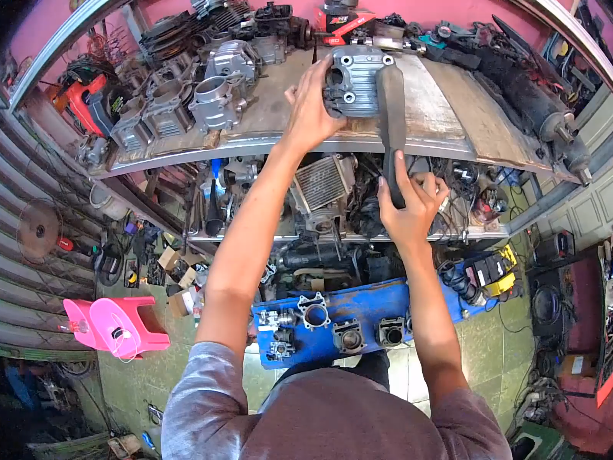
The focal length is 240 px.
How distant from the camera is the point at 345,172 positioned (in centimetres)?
72.1

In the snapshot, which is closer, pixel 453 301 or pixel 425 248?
pixel 425 248

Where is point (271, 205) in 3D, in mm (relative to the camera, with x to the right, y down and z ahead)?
(-52, -37, 350)

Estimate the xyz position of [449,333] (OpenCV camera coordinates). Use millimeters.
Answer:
(238, 174, 317)

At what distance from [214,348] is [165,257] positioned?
1.353 m

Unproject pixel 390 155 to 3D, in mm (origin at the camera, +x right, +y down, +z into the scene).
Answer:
(117, -106, 307)

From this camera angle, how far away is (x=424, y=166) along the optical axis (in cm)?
86.1

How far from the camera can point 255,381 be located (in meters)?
1.153

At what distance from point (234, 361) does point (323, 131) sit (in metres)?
0.351

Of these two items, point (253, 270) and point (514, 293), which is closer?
point (253, 270)

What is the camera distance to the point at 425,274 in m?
0.336

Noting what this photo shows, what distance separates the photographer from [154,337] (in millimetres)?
1106

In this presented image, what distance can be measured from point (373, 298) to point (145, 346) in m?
1.324

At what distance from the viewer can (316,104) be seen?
0.318 metres

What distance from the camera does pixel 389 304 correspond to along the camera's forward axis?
0.839 m

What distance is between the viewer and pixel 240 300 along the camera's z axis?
31.2cm

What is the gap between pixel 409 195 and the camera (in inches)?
11.89

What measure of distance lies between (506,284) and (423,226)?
0.791m

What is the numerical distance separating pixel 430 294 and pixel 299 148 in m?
0.310

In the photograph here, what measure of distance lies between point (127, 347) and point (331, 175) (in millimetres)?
1613
